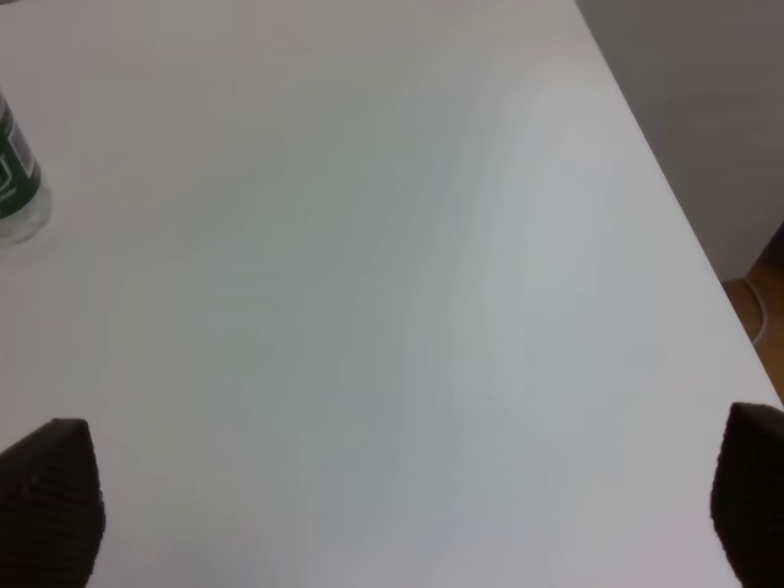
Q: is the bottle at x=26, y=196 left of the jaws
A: yes
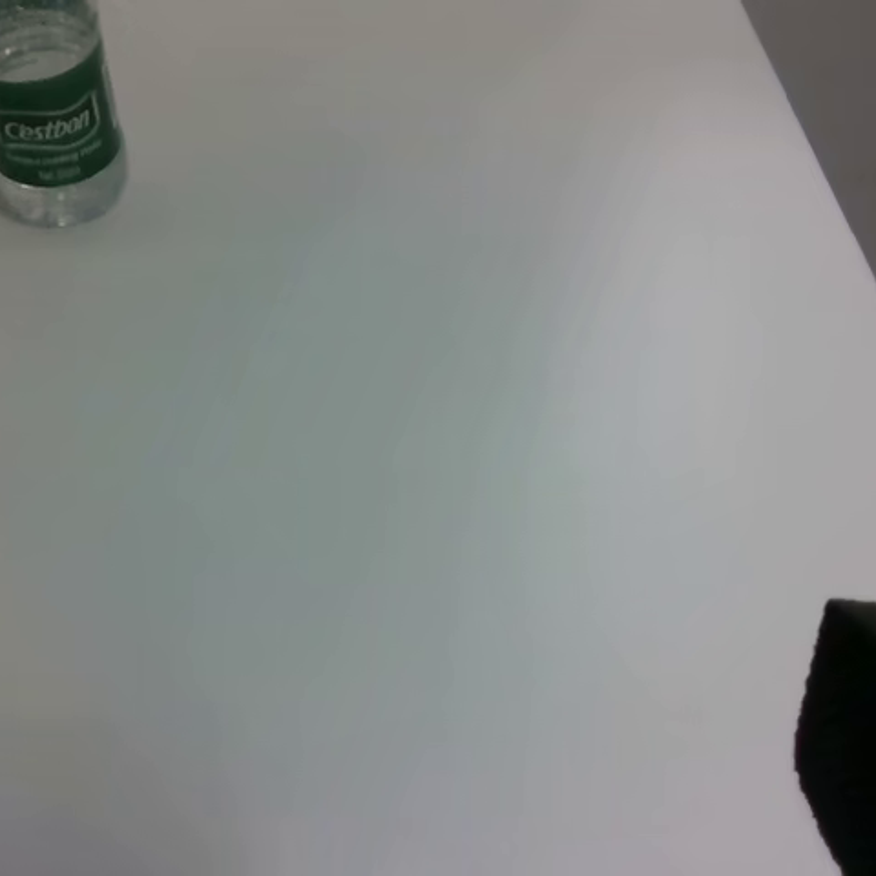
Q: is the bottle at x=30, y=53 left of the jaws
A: yes
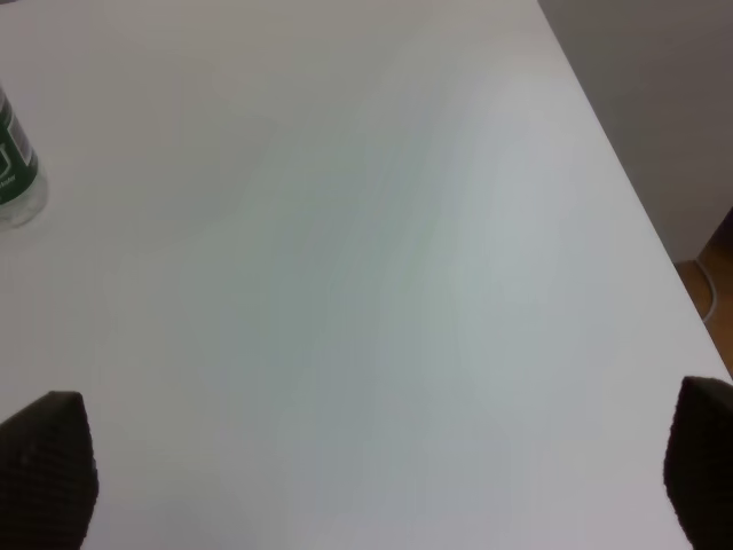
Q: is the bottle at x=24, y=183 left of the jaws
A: yes
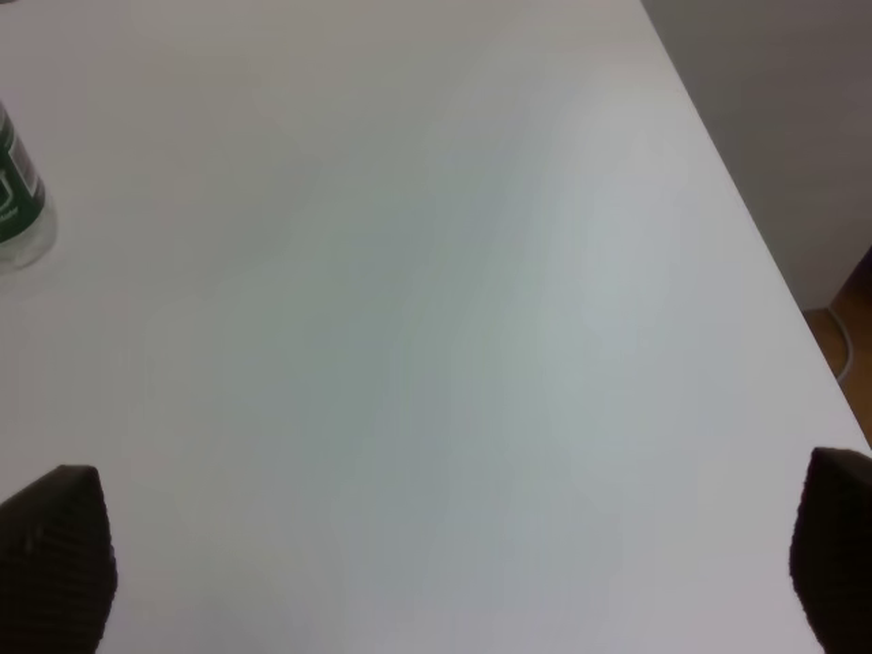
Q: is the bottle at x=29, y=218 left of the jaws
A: yes
